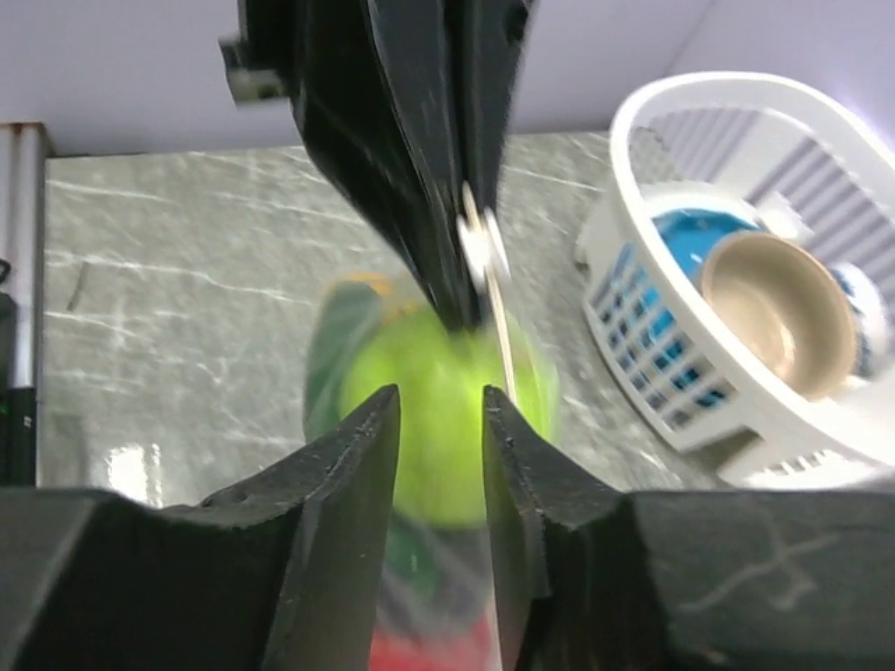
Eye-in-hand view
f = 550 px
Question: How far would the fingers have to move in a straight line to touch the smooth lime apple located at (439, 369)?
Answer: 19 mm

